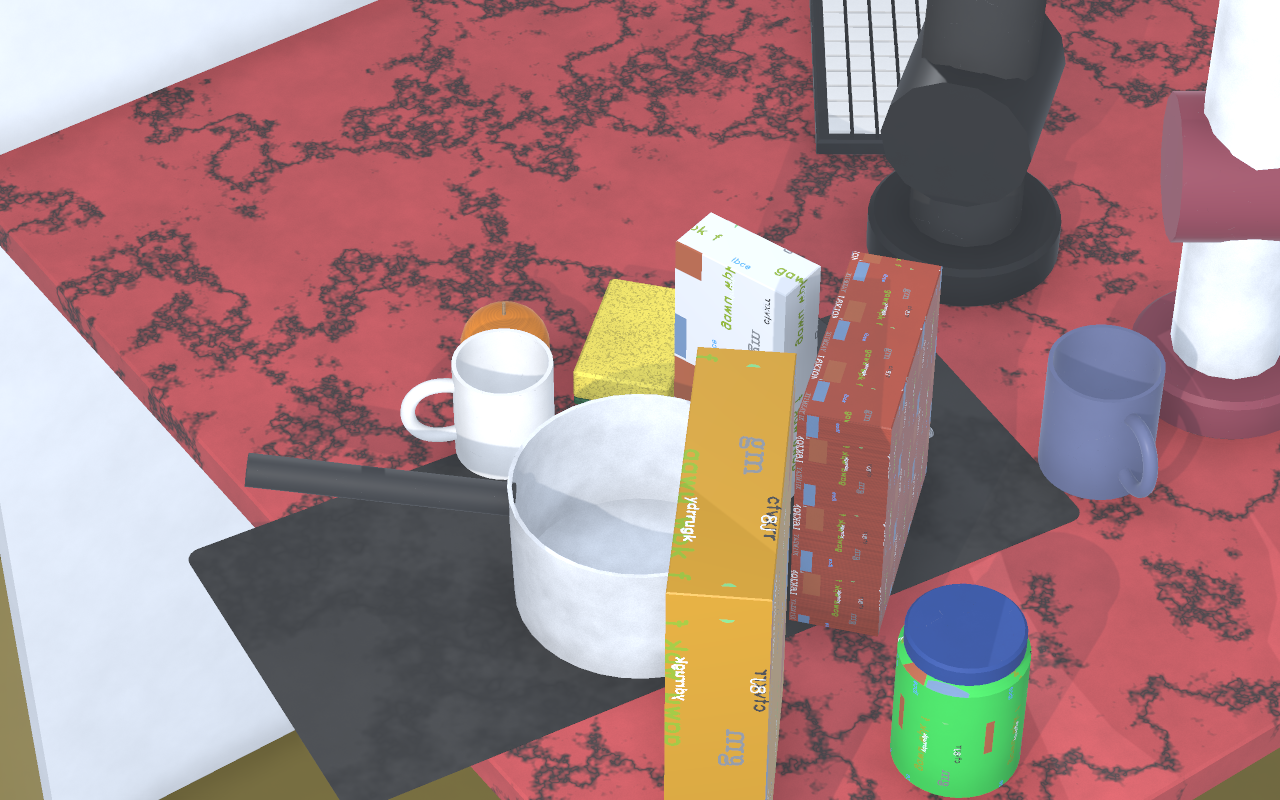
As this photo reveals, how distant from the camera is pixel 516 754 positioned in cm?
217.6

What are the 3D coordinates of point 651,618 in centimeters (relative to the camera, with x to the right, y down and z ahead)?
(0.7, 13.8, 218.4)

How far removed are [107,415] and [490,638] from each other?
70.4cm

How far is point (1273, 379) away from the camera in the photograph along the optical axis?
2.382m

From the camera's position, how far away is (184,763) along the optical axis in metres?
3.164

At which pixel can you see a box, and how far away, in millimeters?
(863, 442), 2138 millimeters

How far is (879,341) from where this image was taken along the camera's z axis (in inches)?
85.97

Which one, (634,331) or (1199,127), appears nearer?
(1199,127)

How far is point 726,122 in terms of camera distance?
8.691 feet

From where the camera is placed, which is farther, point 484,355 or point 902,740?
point 484,355

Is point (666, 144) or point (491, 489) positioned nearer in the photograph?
point (491, 489)

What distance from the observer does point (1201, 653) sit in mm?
2240

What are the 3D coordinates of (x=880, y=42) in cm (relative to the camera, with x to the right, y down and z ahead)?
(18.8, -27.9, 269.6)

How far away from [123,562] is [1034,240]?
0.902m

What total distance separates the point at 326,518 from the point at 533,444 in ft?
0.553

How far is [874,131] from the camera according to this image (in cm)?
261.5

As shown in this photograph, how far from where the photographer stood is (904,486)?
2248mm

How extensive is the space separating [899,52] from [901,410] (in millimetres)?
599

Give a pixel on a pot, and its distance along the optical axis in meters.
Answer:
[575, 506], 2.327 meters
